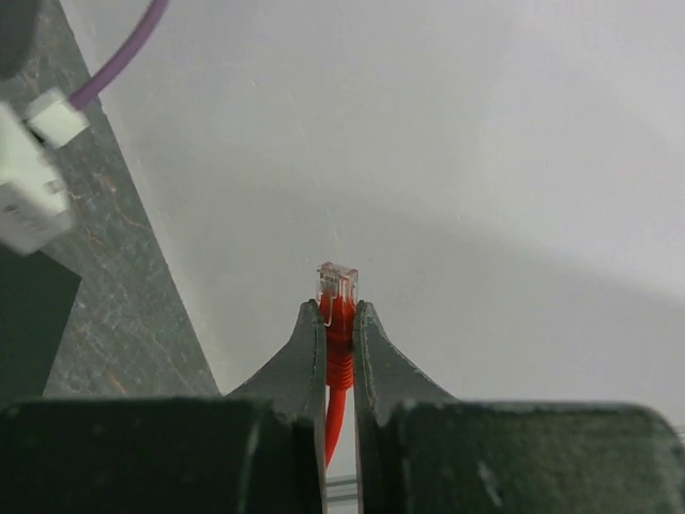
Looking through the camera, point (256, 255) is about 24.9 in away.
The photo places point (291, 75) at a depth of 22.2 in.
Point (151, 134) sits 24.1 in from the camera.
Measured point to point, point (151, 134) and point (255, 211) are 6.7 in apart.
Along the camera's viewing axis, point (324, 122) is 22.5 in out.
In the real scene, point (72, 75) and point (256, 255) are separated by 12.2 in, point to point.
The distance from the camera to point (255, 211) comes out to 24.3 in.
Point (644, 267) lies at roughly 22.0 in from the camera.
